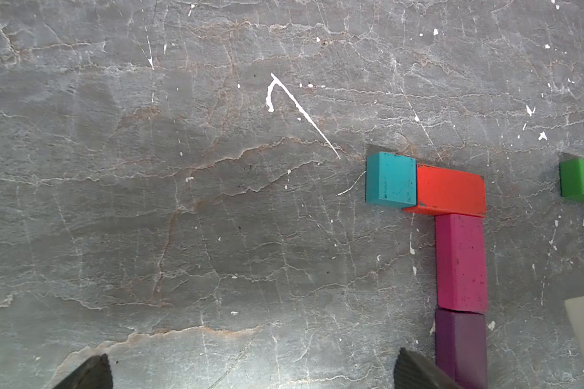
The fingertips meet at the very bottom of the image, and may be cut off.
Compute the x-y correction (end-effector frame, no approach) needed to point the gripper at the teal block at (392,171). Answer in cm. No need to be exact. 9 to the right; 2 up
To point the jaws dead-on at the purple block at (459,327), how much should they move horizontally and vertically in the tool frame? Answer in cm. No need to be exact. 14 to the right; 7 down
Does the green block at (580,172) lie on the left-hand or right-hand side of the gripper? right
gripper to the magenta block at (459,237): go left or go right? right
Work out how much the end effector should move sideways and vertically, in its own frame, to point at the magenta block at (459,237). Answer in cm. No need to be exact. 14 to the right; 2 down
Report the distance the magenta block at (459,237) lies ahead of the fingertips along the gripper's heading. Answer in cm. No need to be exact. 11
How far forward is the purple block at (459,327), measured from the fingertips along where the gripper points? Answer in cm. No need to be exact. 8
